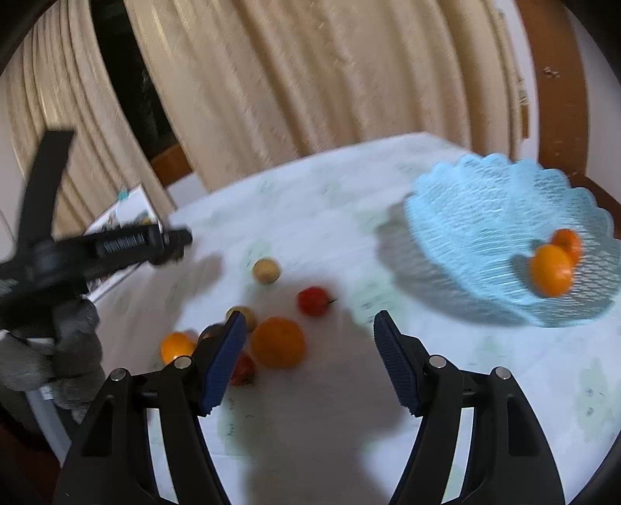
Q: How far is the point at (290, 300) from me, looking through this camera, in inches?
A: Somewhere near 8.6 in.
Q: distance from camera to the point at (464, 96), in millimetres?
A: Maybe 528 mm.
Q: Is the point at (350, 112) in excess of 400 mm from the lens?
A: yes
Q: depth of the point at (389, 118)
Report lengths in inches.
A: Maybe 26.3 in.
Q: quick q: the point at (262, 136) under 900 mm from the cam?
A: yes
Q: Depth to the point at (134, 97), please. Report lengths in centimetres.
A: 108.7 cm, roughly.
